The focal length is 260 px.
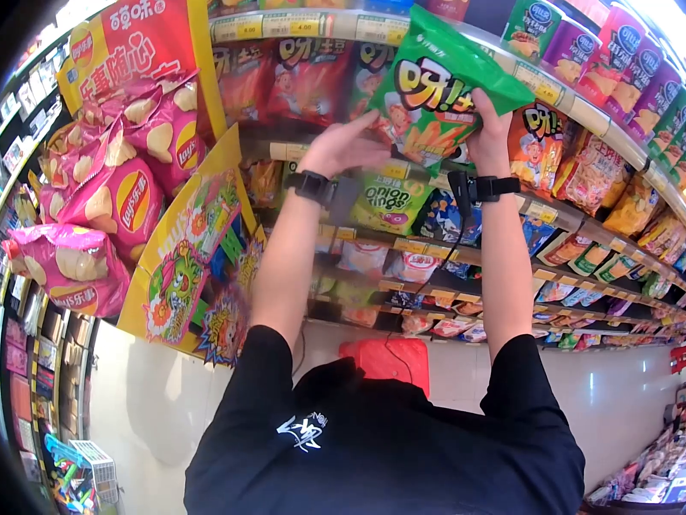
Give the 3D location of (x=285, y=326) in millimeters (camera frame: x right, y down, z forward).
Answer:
(-73, 85, 314)

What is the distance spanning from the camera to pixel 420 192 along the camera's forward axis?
48.9 centimetres

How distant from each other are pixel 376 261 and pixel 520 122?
585mm

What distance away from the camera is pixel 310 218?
1.116 ft

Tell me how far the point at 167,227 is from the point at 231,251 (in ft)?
0.636

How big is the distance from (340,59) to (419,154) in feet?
0.767

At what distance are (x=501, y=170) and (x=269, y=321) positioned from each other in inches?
14.00

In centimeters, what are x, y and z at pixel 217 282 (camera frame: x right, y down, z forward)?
(-25.7, 4.9, 49.2)

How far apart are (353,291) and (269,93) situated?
0.797 m

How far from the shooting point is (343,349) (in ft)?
4.676

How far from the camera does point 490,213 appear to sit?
0.315 metres

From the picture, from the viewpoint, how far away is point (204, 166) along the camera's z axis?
32.4cm

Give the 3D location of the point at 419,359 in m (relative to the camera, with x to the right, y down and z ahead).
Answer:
(0.291, 0.399, 0.943)

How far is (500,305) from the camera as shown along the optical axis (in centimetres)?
29.9

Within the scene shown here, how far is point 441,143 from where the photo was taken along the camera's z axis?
316 mm

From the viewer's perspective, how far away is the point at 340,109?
17.10 inches

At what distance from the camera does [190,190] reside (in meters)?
0.310
